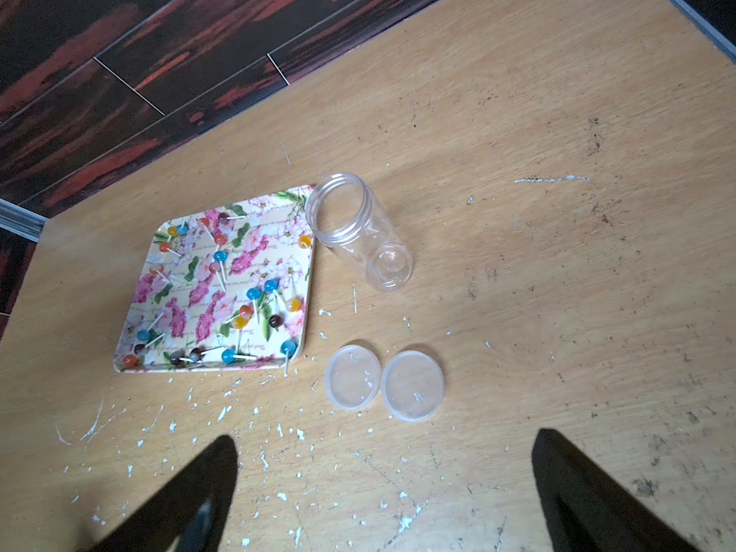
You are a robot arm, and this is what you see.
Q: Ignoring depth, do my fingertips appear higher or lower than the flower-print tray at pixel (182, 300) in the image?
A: The fingertips are lower in the image.
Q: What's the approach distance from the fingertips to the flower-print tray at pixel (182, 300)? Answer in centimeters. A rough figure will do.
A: About 30cm along the axis.
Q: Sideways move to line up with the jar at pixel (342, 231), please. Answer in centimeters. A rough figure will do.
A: Close to 3cm to the left.
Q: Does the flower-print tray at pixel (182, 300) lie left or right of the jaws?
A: Left, I think.
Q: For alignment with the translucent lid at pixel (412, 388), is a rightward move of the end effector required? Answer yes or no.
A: Yes.
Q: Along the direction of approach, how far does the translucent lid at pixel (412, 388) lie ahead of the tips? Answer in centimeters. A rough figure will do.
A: Looks like 14cm.
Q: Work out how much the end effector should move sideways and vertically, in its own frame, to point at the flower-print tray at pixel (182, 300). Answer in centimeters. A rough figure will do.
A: You'd move 27cm to the left and 13cm down.
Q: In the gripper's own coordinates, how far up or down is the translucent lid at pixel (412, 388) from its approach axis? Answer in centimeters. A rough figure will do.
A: Move 12cm down.
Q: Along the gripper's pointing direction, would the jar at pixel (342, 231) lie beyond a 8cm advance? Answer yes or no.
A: Yes.
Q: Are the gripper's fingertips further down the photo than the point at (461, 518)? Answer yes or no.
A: No.
